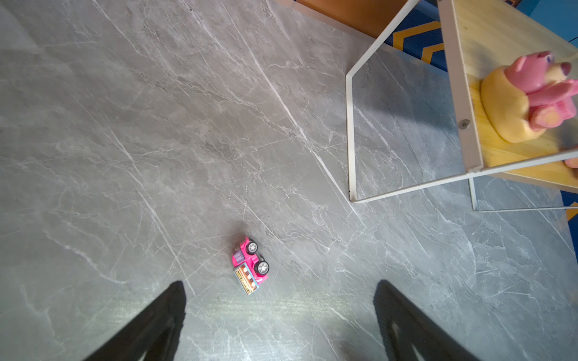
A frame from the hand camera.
| the pink toy car at 250,265 offset left or right (mm) | 31 left |
